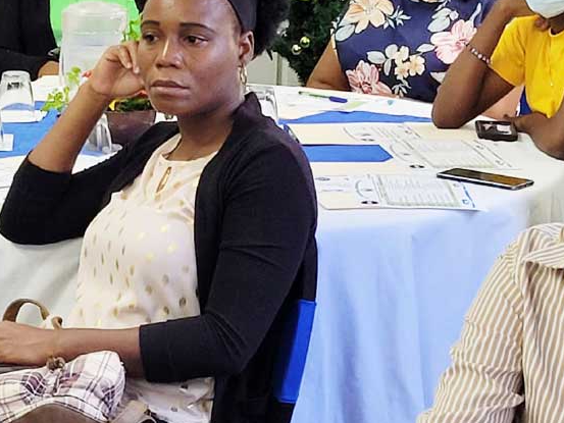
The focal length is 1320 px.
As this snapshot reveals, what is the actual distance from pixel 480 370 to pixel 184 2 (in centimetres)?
96

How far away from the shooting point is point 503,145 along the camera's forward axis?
3406 mm

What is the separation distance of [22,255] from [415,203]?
2.68ft

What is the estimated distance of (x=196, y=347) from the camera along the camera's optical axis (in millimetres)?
2085

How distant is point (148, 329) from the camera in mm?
2121

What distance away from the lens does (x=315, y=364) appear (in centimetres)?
263

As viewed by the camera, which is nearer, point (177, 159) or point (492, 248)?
point (177, 159)

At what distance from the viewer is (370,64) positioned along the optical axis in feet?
14.1

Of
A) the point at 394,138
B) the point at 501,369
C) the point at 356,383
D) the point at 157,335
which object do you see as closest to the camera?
the point at 501,369

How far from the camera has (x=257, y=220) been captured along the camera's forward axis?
83.1 inches

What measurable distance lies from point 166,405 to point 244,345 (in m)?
0.18

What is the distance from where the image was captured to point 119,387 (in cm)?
199

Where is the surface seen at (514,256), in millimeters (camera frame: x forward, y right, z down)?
(1679, 290, 56)

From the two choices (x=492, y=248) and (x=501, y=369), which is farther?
(x=492, y=248)

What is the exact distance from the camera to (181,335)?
2098 millimetres

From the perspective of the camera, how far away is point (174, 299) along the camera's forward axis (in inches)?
86.3

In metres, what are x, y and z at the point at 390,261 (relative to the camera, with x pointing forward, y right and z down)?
(2.67, 0.22, 0.10)

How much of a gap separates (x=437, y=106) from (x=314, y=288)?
4.93 feet

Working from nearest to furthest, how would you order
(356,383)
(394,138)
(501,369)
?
(501,369), (356,383), (394,138)

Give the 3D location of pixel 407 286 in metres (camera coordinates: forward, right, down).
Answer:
(2.70, 0.25, 0.15)

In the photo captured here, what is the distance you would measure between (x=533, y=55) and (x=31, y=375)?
1.92m

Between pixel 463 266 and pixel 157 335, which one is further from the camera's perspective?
pixel 463 266

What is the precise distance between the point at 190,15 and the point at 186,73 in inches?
4.3
